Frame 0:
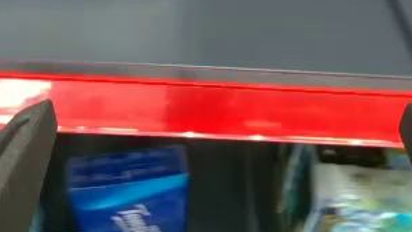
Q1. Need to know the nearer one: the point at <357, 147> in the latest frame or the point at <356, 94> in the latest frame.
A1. The point at <356, 94> in the latest frame

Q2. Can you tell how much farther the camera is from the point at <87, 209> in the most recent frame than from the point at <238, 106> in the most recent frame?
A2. 26.1 cm

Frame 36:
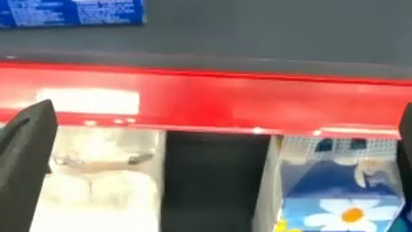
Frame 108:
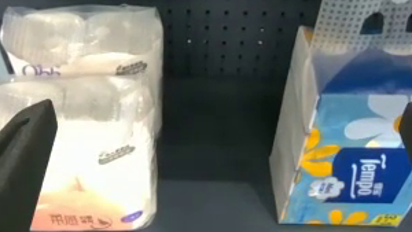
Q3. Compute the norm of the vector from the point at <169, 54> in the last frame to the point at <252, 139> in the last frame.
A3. 16.4 cm

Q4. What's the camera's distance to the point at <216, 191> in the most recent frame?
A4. 51.8 cm

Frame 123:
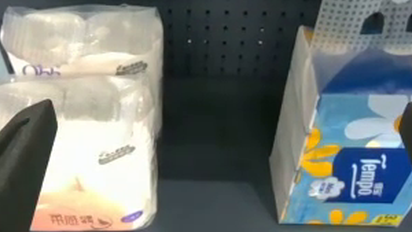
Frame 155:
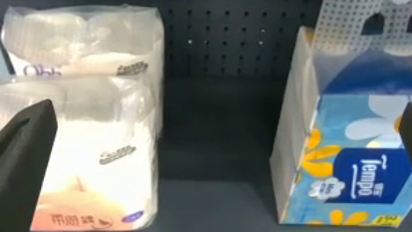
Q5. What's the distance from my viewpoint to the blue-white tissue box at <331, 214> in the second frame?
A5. 49.5 cm

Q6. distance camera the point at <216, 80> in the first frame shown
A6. 29.5 cm

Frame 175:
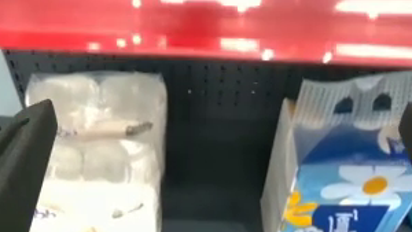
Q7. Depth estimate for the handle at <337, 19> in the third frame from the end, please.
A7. 36.5 cm

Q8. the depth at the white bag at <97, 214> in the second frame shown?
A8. 49.9 cm

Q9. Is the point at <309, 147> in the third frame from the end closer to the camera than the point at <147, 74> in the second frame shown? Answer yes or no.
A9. No

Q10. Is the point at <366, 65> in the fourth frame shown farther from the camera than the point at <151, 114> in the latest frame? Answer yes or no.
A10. No

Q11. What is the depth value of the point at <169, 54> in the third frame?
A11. 61.9 cm

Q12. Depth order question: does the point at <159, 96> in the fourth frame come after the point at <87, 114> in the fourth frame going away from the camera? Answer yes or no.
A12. Yes

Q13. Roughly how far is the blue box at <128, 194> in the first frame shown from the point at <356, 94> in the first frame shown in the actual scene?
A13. 33.5 cm

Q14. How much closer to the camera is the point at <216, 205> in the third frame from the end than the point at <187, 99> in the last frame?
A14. 17.7 cm

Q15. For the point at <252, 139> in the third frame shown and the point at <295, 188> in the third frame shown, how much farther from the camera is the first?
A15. 13.4 cm

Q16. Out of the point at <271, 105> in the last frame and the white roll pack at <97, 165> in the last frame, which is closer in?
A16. The white roll pack at <97, 165> in the last frame

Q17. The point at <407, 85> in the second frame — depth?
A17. 28.2 cm

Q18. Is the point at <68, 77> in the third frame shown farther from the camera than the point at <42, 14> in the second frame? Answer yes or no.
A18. Yes

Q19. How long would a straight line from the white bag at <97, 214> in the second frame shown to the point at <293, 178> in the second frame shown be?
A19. 21.9 cm

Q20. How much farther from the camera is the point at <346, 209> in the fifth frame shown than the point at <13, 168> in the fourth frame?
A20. 37.0 cm

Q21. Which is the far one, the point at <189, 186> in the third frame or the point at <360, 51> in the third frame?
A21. The point at <189, 186> in the third frame

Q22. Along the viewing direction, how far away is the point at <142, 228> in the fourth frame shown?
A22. 48.1 cm

